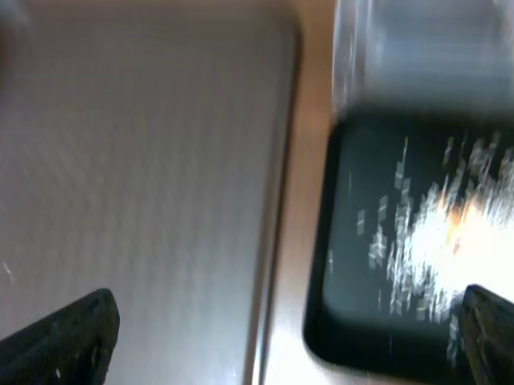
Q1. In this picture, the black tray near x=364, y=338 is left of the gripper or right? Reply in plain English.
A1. Right, judging by the image.

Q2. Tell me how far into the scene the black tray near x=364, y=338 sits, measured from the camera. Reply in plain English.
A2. Depth: 27.0 cm.

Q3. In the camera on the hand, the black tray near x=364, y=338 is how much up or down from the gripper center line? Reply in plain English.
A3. The black tray near x=364, y=338 is 14.5 cm down.

